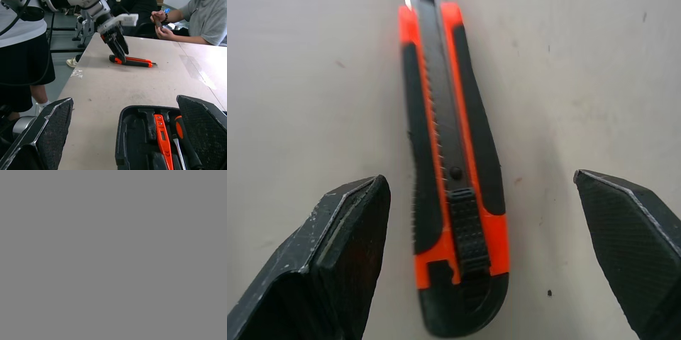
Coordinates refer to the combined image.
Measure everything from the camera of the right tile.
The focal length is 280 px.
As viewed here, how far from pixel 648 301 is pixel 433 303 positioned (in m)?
0.066

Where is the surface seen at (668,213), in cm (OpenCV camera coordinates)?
(5.1, 1.0, 6.5)

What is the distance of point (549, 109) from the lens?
0.426ft

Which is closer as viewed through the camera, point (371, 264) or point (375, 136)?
point (371, 264)

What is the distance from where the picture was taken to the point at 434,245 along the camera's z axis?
0.102 meters

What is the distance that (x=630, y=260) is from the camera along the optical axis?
0.231 ft

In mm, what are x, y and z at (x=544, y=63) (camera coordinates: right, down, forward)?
(43, -51, 133)

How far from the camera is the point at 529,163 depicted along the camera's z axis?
0.125 m

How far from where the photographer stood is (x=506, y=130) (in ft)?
0.410

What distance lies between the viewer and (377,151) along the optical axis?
0.115 m

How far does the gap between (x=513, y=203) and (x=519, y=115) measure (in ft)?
0.131

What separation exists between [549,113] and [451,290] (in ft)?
0.290

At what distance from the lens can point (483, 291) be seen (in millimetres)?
103

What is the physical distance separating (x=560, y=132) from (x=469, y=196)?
0.056m

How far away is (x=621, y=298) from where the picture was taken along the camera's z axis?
0.244 ft

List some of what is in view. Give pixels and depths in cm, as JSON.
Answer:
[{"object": "knife", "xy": [454, 176], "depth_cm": 11.0}]

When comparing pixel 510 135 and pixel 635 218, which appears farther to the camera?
pixel 510 135

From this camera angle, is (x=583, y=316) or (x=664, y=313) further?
(x=583, y=316)
